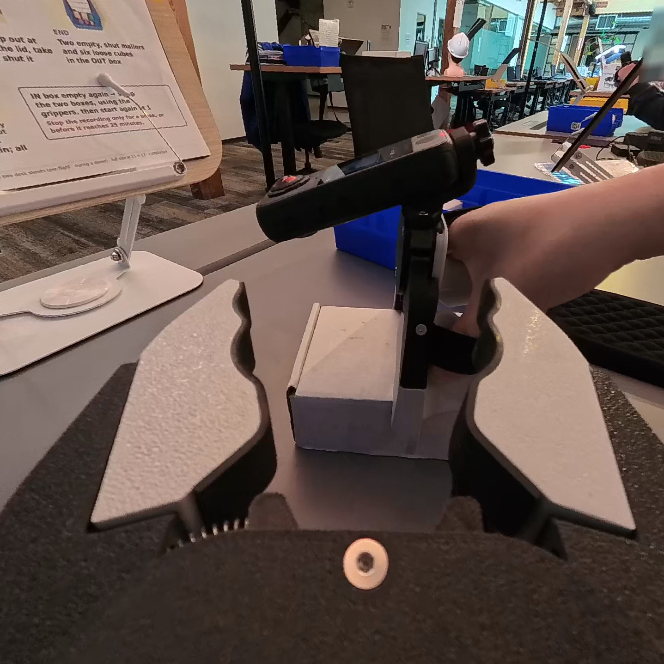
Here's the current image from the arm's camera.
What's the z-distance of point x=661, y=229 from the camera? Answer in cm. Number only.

15.4

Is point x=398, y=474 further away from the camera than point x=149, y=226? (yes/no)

no

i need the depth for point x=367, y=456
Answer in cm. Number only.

26.4

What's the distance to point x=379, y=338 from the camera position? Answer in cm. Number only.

28.6

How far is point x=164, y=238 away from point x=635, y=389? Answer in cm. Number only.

62.6

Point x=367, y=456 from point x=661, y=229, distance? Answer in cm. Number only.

21.4

